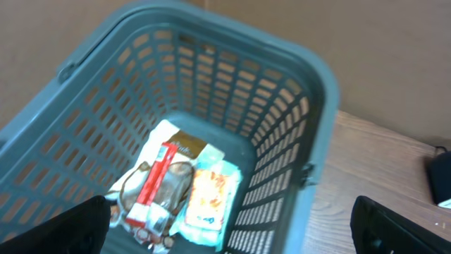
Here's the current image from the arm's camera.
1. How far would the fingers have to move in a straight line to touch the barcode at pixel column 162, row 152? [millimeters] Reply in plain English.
About 376 mm.
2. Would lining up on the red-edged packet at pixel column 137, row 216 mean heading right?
no
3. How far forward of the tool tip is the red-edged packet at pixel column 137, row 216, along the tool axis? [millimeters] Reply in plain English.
That'd be 207 mm.
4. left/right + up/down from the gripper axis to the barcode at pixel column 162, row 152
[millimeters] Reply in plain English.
You'd move 125 mm left and 170 mm down.
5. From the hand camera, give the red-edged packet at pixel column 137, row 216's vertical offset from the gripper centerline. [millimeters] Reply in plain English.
Looks like 229 mm down.
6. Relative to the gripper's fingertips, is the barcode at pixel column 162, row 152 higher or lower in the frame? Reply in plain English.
In the frame, the barcode at pixel column 162, row 152 appears higher than the gripper's fingertips.
